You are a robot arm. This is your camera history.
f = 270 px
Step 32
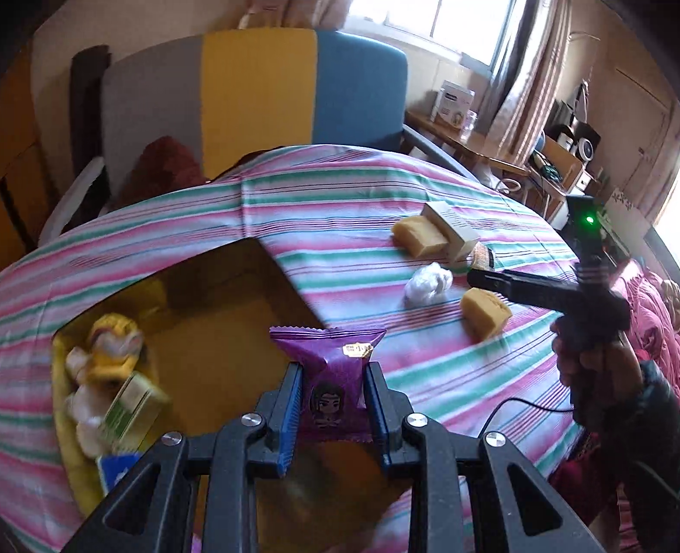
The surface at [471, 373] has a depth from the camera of 10.5 inches.
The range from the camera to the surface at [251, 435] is 2.6 inches.
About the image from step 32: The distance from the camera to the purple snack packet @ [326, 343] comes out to 5.0 inches.
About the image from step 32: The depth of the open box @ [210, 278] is 10.6 inches.
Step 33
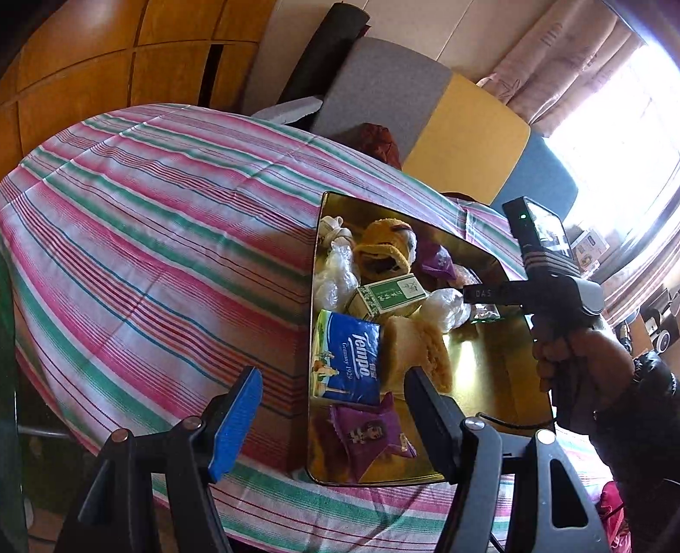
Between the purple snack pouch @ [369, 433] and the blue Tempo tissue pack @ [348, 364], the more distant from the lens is the blue Tempo tissue pack.
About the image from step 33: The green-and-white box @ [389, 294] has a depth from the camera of 9.2 inches.
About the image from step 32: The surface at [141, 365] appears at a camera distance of 8.1 inches.
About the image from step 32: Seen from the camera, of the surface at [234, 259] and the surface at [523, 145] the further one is the surface at [523, 145].
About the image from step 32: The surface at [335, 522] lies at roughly 5.9 inches from the camera.
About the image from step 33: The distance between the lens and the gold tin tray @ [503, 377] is 10.7 inches.
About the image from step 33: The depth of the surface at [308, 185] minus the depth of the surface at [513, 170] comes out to -17.7 inches.
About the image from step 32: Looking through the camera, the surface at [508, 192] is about 43.8 inches away.
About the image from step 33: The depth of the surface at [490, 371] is 10.7 inches.
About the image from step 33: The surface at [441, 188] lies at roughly 36.7 inches from the camera.
